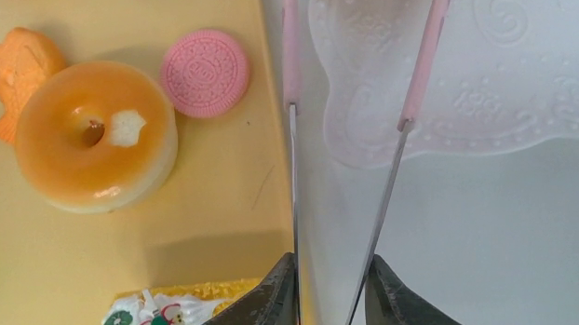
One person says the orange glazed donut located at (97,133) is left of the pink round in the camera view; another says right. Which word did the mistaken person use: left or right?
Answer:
Right
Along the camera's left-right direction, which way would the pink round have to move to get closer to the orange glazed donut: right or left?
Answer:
Left
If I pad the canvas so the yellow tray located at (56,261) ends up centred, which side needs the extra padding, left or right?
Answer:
Left
